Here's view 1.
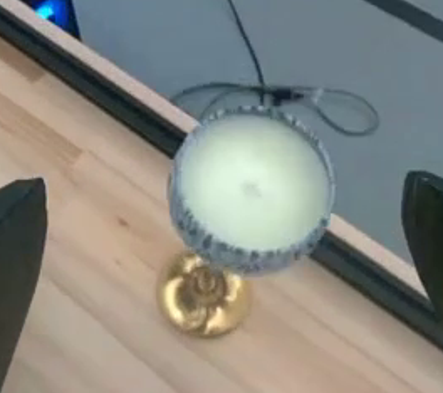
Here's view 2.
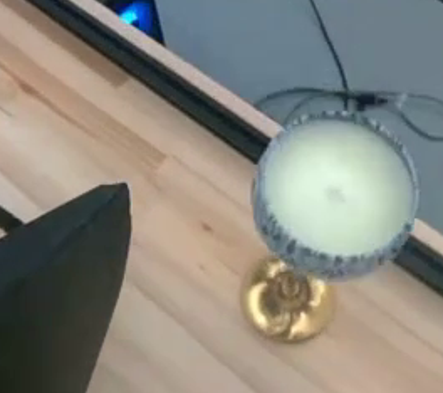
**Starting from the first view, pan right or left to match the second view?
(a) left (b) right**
a

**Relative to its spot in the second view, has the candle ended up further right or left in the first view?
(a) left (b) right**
a

